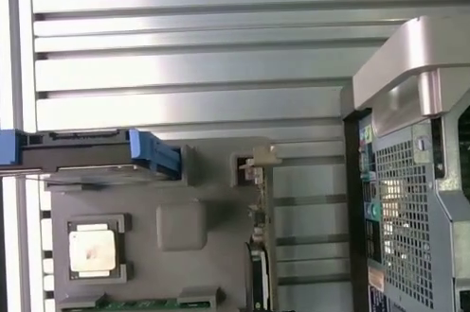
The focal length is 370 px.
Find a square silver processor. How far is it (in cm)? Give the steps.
Pixel: (92, 248)
Endpoints: (92, 229), (92, 276)
Apparent span = 276 − 229 = 47 px
Real span ≈ 4.5 cm
Depth = focal length × real span ÷ apparent span = 370 × 4.5 ÷ 47 = 35.4 cm
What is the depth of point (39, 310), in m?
0.367
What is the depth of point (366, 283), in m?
0.359
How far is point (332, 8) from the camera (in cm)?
38.2
